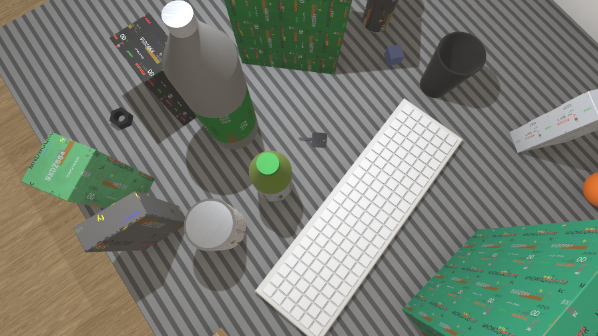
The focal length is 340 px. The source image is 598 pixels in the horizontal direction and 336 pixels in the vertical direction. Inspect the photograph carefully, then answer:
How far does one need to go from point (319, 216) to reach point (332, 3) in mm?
329

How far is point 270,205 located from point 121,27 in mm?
464

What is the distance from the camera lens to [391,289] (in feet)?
1.838

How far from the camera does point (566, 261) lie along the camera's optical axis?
33.8 cm

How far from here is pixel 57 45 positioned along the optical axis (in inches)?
25.71

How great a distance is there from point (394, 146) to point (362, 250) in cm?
19.2

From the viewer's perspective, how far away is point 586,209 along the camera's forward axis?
1.954ft

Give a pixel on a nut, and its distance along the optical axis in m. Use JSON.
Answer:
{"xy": [117, 115], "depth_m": 0.614}

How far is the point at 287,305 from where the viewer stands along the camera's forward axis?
0.536m

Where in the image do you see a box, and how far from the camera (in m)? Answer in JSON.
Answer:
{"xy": [83, 174], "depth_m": 0.412}

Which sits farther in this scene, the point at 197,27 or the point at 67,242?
the point at 67,242

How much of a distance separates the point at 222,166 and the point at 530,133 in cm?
53.9

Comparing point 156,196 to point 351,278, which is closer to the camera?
point 351,278

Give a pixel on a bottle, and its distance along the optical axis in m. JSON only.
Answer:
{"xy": [208, 77], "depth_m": 0.372}

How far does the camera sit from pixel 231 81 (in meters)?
0.398

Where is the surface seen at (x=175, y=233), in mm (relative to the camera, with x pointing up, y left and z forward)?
(-113, 212, 576)

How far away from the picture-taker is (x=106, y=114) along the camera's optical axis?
0.623m

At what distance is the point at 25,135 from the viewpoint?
5.130ft

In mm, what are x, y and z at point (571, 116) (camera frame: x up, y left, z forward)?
(76, -400, 491)

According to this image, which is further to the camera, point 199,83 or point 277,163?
point 277,163

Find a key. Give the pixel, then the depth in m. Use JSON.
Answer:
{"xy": [316, 139], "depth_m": 0.614}
